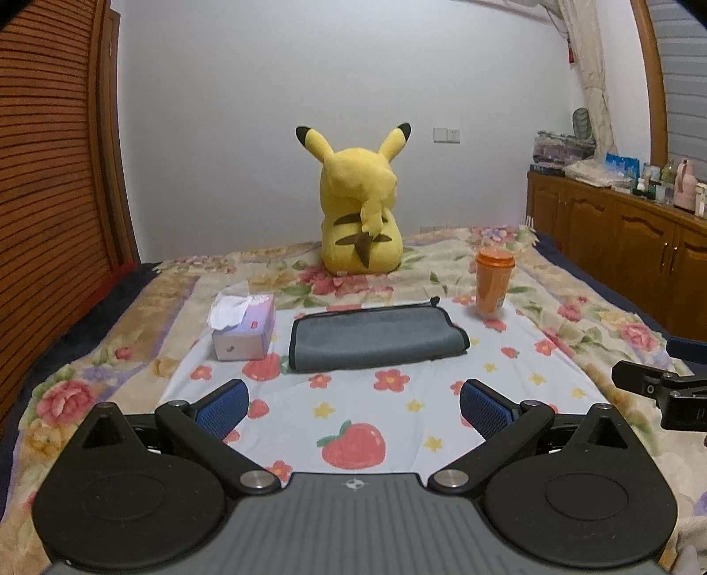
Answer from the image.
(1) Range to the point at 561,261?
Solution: Approx. 0.99 metres.
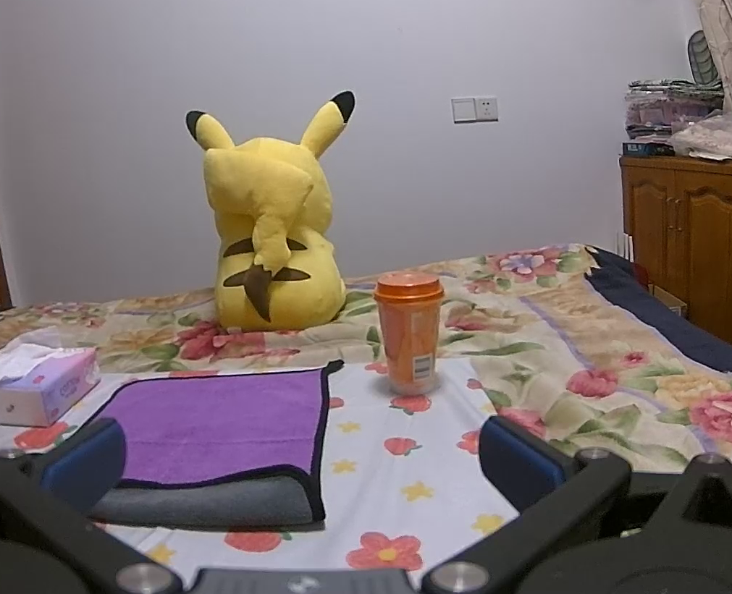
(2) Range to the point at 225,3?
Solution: Approx. 1.73 metres.
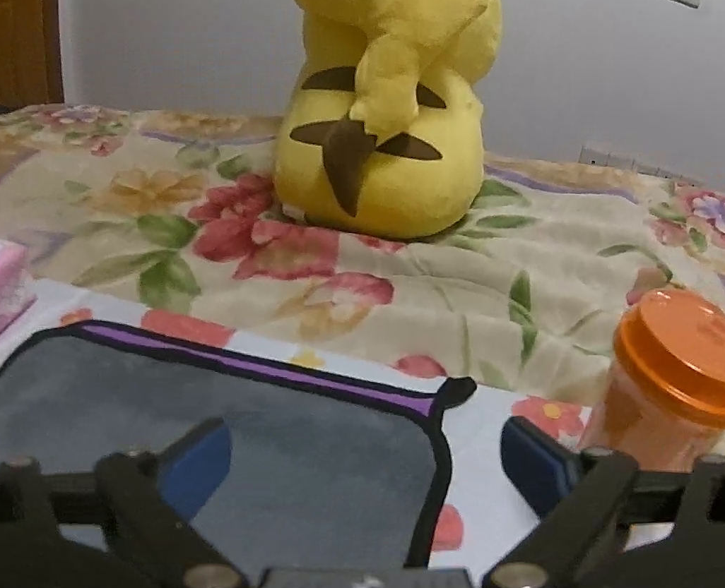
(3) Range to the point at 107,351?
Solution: Approx. 0.34 metres.
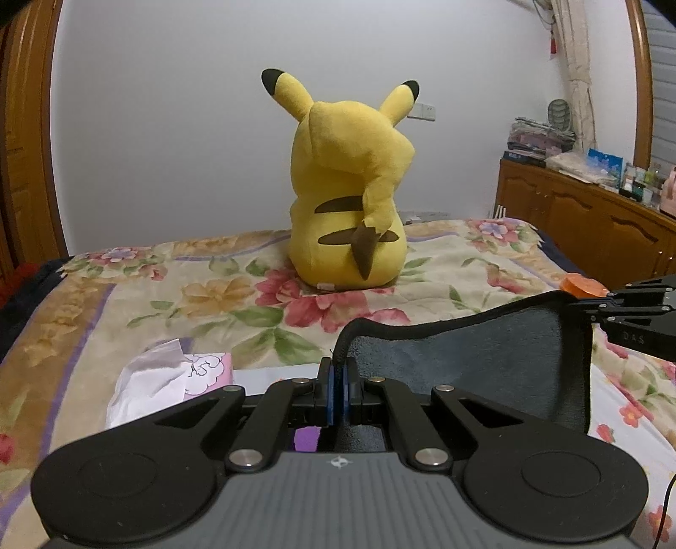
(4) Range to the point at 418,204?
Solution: Approx. 1.69 metres.
